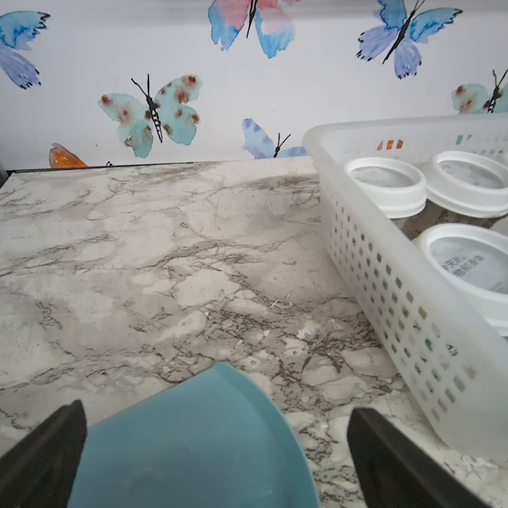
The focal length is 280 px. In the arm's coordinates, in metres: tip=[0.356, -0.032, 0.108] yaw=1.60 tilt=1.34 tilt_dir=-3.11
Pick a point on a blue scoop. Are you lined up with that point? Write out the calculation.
Blue scoop: pixel (200, 447)
Where the gripper would land, going straight down: (216, 498)
Error right in the picture ≈ -0.008 m
Error up in the picture ≈ 0.022 m
Picture right, in the arm's axes = (cos(yaw), sin(yaw)) = (cos(1.60), sin(1.60)) = (-0.029, 1.000)
Picture up, in the arm's axes = (-sin(yaw), cos(yaw)) = (-1.000, -0.029)
Move = error right × picture right + error up × picture up = -0.008 × (-0.029, 1.000) + 0.022 × (-1.000, -0.029) = (-0.022, -0.009) m
Goal = tip + move = (0.356, -0.032) + (-0.022, -0.009) = (0.334, -0.041) m
Length of the move = √((-0.022)² + (-0.009)²) = 0.024 m
Lined up (within 0.02 m)? 0.024 ≥ 0.02, so no
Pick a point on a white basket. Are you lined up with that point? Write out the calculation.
White basket: pixel (466, 390)
Where the gripper would land, going straight down: (216, 498)
Error right in the picture ≈ 0.116 m
Error up in the picture ≈ 0.023 m
Picture right, in the arm's axes = (cos(yaw), sin(yaw)) = (cos(1.60), sin(1.60)) = (-0.029, 1.000)
Picture up, in the arm's axes = (-sin(yaw), cos(yaw)) = (-1.000, -0.029)
Move = error right × picture right + error up × picture up = 0.116 × (-0.029, 1.000) + 0.023 × (-1.000, -0.029) = (-0.026, 0.115) m
Goal = tip + move = (0.356, -0.032) + (-0.026, 0.115) = (0.330, 0.083) m
Length of the move = √((-0.026)² + 0.115²) = 0.118 m
Lined up (within 0.02 m)? 0.118 ≥ 0.02, so no
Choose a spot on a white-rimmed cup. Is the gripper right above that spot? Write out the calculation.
White-rimmed cup: pixel (500, 276)
Where the gripper would land, going straight down: (216, 498)
Error right in the picture ≈ 0.155 m
Error up in the picture ≈ 0.071 m
Picture right, in the arm's axes = (cos(yaw), sin(yaw)) = (cos(1.60), sin(1.60)) = (-0.029, 1.000)
Picture up, in the arm's axes = (-sin(yaw), cos(yaw)) = (-1.000, -0.029)
Move = error right × picture right + error up × picture up = 0.155 × (-0.029, 1.000) + 0.071 × (-1.000, -0.029) = (-0.075, 0.153) m
Goal = tip + move = (0.356, -0.032) + (-0.075, 0.153) = (0.281, 0.121) m
Length of the move = √((-0.075)² + 0.153²) = 0.170 m
Lined up (within 0.02 m)? 0.170 ≥ 0.02, so no
